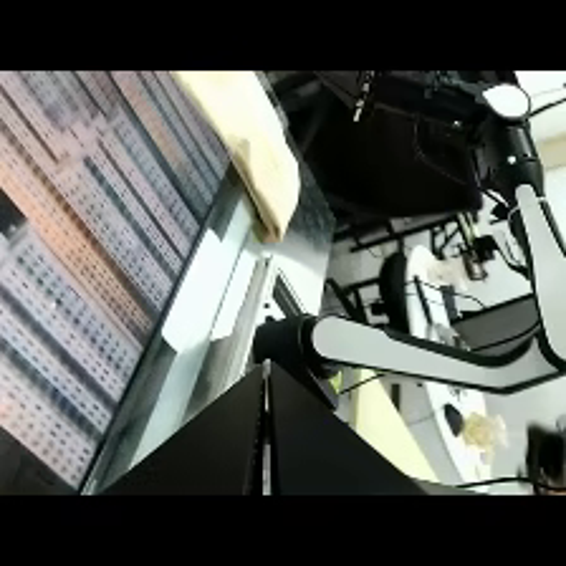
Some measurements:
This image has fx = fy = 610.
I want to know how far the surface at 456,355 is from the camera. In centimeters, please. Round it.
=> about 70 centimeters
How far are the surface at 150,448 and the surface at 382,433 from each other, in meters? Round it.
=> about 0.58 meters
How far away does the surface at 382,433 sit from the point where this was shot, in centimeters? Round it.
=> about 107 centimeters
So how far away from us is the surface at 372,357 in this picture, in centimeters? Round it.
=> about 72 centimeters
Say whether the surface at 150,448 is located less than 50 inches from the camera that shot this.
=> yes
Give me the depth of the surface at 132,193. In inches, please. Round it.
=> about 27 inches
